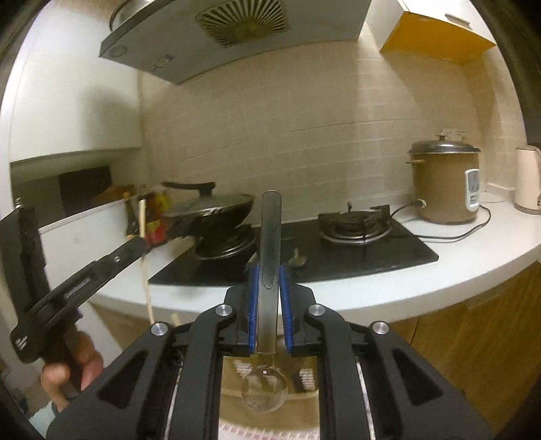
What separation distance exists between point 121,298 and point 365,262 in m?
0.598

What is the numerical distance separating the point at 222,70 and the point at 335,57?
0.497 m

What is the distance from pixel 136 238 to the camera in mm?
173

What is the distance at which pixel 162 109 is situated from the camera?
843 millimetres

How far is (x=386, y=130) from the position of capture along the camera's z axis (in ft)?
2.286

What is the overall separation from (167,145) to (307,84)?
70.5cm

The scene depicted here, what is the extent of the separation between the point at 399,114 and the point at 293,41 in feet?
1.759

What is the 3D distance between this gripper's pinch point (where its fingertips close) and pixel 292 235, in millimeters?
523

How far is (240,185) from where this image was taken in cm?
88.5

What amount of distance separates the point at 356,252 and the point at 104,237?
885mm

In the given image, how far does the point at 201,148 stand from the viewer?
868 mm

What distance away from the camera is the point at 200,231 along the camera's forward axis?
55.1 centimetres

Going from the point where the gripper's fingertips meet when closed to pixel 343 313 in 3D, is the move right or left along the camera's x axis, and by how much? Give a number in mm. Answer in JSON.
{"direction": "right", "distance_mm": 115}

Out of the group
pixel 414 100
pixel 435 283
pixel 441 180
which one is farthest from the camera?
pixel 414 100

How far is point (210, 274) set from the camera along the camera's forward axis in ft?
1.595

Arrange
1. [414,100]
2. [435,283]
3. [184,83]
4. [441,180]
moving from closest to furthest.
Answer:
[435,283] → [441,180] → [414,100] → [184,83]

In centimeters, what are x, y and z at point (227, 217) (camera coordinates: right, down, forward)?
(-11.3, -0.8, 56.0)

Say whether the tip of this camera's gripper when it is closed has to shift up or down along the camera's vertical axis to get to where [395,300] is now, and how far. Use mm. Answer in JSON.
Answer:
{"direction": "down", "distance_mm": 90}

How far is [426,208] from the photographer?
1.654 ft

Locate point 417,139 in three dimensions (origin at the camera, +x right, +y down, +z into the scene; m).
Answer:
(0.631, -0.341, 0.672)

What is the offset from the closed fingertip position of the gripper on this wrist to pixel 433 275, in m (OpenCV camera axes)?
(0.299, 0.064, 0.154)

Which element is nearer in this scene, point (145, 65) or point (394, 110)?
point (145, 65)

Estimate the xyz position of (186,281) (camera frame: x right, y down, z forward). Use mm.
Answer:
(-204, 149, 468)

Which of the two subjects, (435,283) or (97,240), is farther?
(97,240)

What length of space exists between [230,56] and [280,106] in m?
0.329

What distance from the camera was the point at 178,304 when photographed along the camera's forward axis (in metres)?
0.377

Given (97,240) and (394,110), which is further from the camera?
(394,110)
